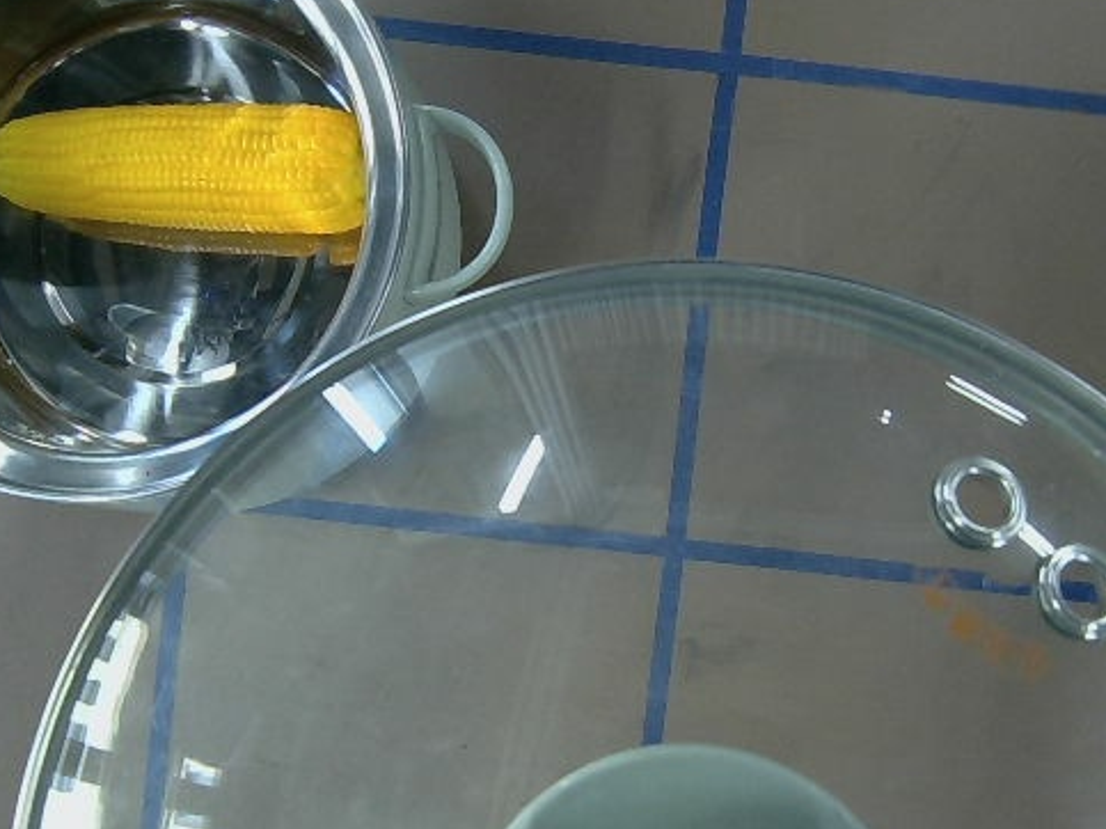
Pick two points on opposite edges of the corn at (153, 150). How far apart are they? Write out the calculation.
Physical size ≈ 4.7 cm
Edges: (153, 106), (153, 225)
Apparent size = 225 - 106 = 119 px
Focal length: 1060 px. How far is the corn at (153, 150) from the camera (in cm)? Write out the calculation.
Distance = focal length × physical size / apparent size = 1060 × 4.7 / 119 = 41.9 cm
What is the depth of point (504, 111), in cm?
51.6
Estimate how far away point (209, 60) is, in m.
0.46
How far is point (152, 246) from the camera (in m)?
0.48
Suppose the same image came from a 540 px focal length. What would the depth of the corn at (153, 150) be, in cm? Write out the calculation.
Distance = focal length × physical size / apparent size = 540 × 4.7 / 119 = 21.3 cm
